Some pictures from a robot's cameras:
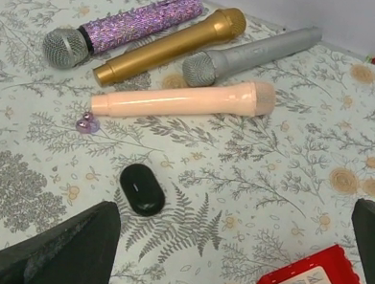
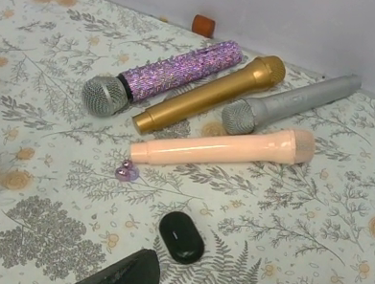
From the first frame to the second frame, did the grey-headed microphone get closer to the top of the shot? No
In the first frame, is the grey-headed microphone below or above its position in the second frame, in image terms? Above
